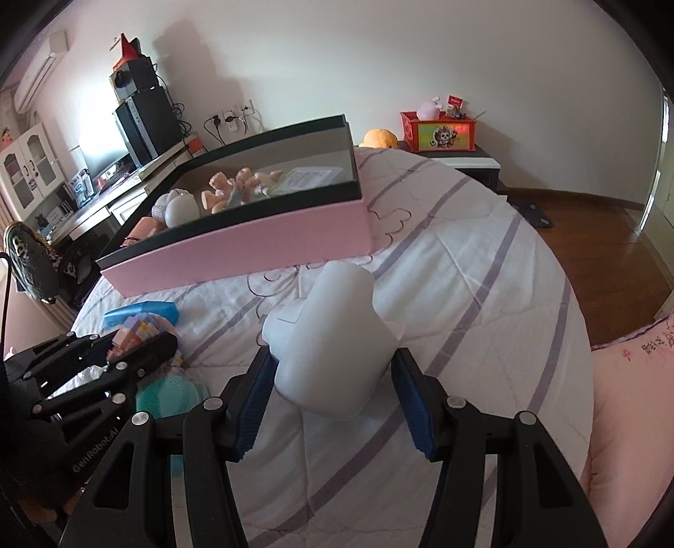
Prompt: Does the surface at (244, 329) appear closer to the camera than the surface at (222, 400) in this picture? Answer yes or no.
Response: No.

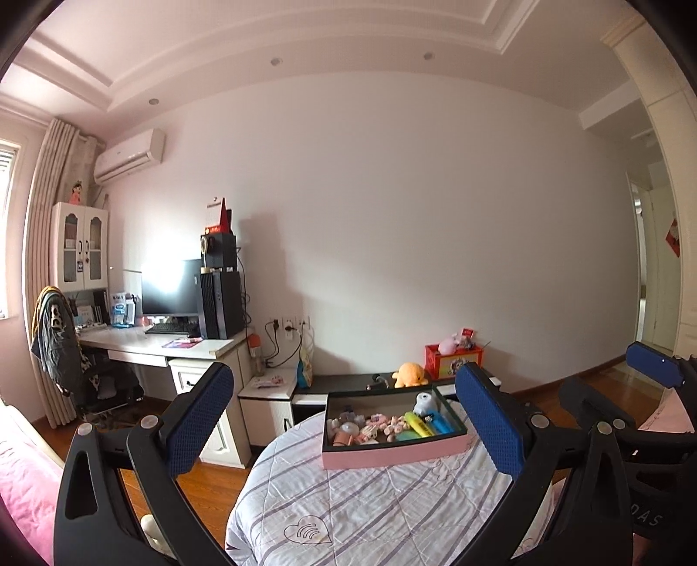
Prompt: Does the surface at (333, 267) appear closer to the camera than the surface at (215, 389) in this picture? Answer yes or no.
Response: No.

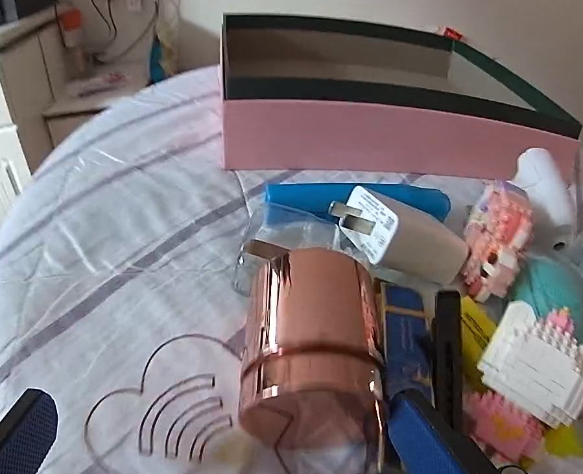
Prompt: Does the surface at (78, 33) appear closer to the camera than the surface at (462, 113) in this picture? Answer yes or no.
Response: No.

